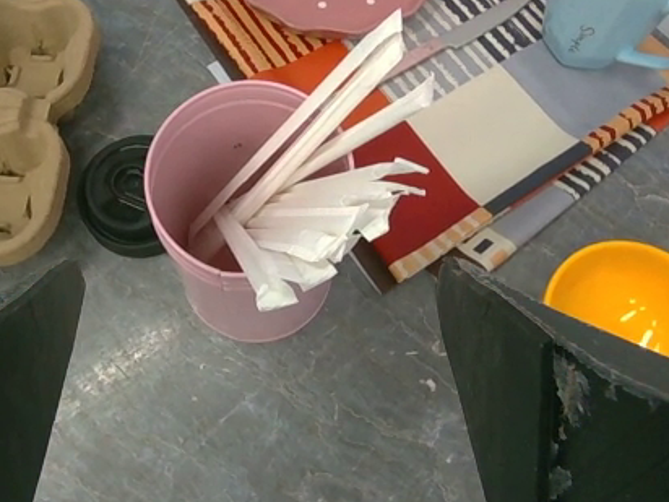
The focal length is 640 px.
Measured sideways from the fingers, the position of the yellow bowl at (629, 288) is 237 mm to the right.
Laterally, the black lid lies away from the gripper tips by 104 mm to the left.
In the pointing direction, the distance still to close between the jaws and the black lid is 199 mm.
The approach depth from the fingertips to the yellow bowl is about 132 mm.
